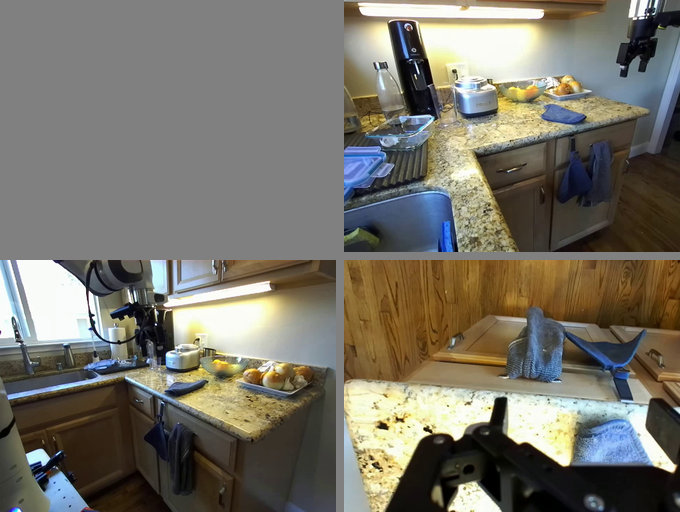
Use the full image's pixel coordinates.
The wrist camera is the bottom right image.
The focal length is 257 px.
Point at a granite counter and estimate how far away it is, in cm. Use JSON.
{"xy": [420, 410], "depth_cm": 41.9}
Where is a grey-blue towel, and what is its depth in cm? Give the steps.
Location: (536, 347)
Edge pixels: (512, 341), (563, 346)
Size in the image = √((563 - 512)² + (346 - 341)²) = 51 px
Real size ≈ 11.6 cm
Distance from the camera = focal length · real size / size in the image = 257 · 11.6 / 51 = 58.5 cm
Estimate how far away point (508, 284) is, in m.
1.22
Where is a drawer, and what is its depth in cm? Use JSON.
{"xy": [470, 375], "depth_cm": 51.2}
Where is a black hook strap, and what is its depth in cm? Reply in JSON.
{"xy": [623, 389], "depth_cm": 46.1}
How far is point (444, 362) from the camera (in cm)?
57.8
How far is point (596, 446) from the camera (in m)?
0.39
